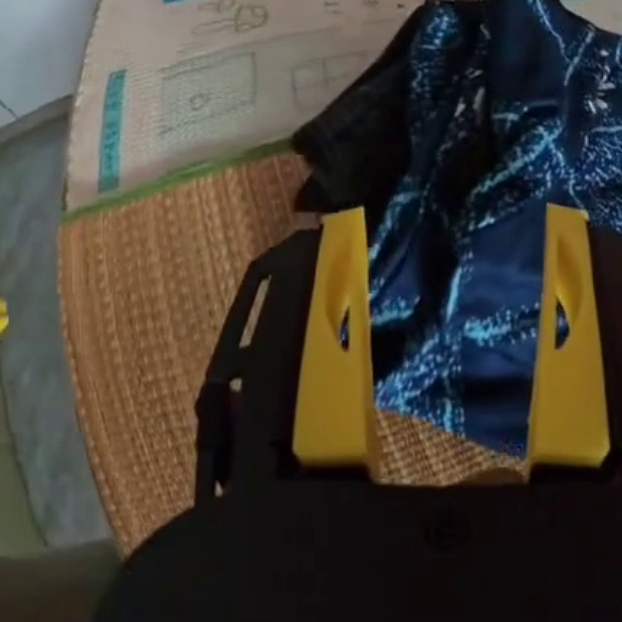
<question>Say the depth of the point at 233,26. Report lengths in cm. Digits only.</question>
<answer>61.2</answer>
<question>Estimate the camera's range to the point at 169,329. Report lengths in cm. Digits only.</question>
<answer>55.6</answer>
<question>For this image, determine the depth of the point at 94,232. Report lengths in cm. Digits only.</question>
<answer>60.3</answer>
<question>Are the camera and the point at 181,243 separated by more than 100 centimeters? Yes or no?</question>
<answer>no</answer>
